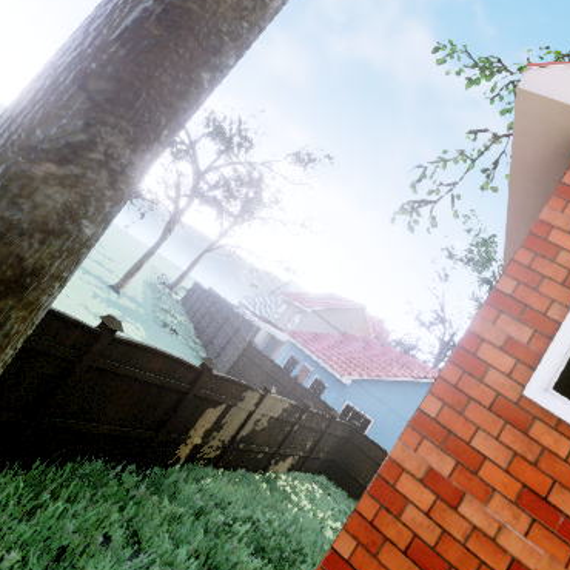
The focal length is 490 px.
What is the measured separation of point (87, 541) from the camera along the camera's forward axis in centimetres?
778

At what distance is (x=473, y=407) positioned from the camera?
324 centimetres

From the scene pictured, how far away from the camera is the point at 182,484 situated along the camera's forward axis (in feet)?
35.0

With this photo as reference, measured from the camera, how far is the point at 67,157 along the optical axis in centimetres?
181

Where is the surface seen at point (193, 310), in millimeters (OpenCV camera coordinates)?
(-7225, 1773, 42016)

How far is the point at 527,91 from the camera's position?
3.51 metres

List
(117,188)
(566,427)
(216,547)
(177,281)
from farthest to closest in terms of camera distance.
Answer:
(177,281) → (216,547) → (566,427) → (117,188)

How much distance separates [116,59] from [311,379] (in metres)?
27.5

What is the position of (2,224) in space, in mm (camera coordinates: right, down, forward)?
(-962, -225, 1814)

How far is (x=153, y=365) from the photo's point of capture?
906 cm

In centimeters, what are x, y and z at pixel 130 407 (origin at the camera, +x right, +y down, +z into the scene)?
(-259, 203, 921)

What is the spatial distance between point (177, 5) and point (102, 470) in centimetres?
884

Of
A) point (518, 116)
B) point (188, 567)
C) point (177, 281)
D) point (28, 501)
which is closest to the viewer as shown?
point (518, 116)

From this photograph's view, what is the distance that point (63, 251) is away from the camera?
1947mm

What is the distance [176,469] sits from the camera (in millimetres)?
11379

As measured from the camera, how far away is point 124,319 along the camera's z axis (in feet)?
78.0

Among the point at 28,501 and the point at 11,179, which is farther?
the point at 28,501

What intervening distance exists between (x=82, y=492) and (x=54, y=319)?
118 inches

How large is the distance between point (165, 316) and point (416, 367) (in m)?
16.5

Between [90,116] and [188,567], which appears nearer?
[90,116]

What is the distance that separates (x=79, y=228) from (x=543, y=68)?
3542 mm

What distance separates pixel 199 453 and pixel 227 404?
1.29 m

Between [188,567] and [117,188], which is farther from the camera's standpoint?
[188,567]
